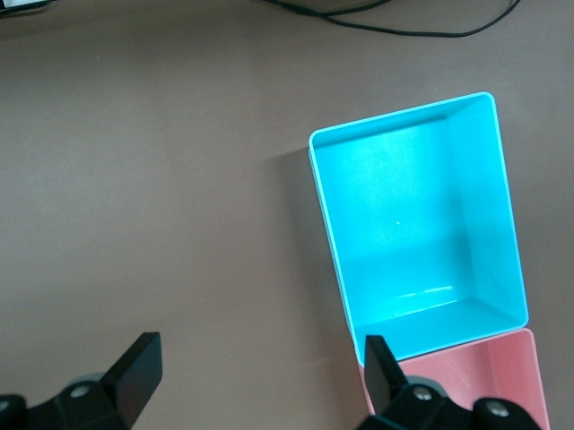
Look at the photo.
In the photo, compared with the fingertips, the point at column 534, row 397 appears lower.
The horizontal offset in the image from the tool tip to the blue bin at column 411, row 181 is 8 in right.
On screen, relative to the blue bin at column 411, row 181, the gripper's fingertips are lower.
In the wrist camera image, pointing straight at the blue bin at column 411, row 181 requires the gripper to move up.
